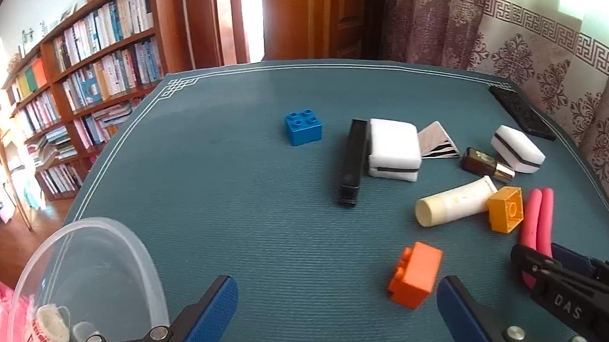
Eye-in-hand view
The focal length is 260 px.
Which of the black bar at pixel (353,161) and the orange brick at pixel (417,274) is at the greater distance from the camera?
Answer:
the black bar
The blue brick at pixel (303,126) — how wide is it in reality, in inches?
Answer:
1.4 in
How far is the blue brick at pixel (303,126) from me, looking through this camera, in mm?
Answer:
251 mm
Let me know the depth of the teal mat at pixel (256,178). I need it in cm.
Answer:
23.0 cm
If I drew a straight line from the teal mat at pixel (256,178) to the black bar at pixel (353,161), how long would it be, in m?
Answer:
0.089 m
